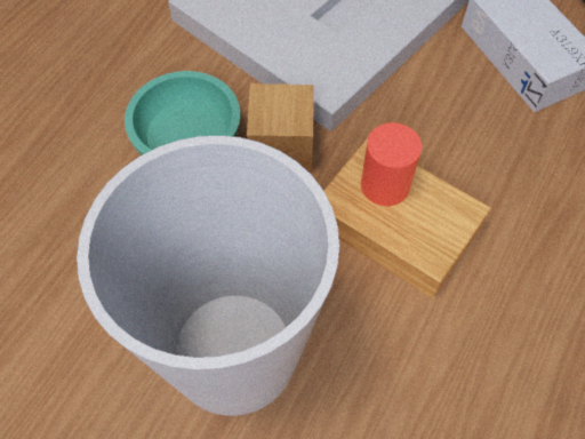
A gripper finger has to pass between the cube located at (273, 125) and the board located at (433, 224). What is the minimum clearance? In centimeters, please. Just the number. 1.5
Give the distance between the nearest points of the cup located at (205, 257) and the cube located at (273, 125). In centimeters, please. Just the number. 5.8
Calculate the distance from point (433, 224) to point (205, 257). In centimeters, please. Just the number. 9.7
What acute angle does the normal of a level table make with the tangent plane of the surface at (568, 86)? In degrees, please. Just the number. 0
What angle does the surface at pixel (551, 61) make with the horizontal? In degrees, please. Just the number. 0
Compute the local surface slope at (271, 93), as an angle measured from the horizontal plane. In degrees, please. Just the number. 0
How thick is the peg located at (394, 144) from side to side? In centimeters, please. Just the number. 2.1
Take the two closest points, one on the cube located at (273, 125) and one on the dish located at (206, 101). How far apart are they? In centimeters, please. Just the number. 0.5
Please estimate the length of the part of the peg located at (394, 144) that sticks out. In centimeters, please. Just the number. 3.0
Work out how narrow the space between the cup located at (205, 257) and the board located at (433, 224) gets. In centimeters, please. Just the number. 4.0
